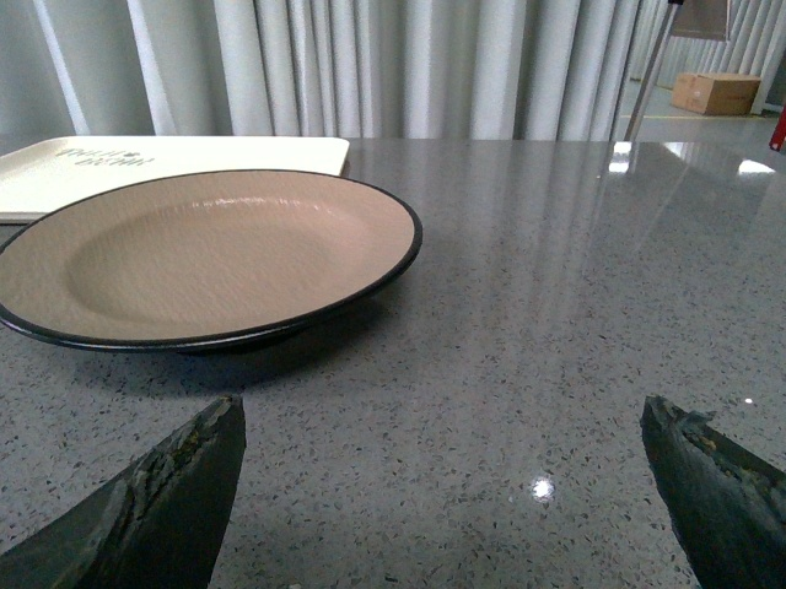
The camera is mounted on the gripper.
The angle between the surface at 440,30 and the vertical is 1 degree.
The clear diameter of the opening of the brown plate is 20.6 centimetres.
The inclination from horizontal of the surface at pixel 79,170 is 3 degrees.
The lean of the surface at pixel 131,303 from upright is 71 degrees.
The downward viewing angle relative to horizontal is 30 degrees.
